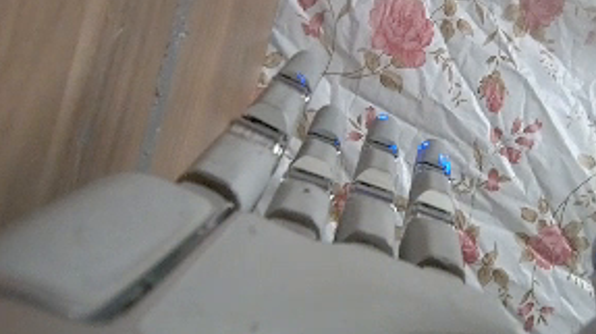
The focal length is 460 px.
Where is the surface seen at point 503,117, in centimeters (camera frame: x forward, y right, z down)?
(51.5, 24.6, -5.5)

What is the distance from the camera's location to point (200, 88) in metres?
0.350

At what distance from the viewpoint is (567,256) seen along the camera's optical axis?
1.713 feet

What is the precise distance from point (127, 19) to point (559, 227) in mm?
505

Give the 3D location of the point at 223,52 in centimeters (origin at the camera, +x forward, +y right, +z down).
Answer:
(38.2, -5.3, -8.3)

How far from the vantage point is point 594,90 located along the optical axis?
0.507 m

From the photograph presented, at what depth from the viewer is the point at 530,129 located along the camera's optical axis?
1.678ft

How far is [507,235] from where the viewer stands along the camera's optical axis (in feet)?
1.728

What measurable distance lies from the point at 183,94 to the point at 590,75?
0.473m

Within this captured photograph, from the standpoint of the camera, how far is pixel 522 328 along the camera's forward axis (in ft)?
1.758

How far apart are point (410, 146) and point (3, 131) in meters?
0.421

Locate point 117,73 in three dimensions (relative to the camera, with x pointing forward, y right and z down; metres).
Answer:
(0.232, -0.076, -0.039)

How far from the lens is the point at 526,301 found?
1.744 feet

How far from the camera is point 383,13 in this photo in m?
0.525

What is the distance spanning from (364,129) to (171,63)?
0.953 ft

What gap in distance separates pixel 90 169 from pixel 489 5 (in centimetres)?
46.1

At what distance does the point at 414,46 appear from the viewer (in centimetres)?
52.4
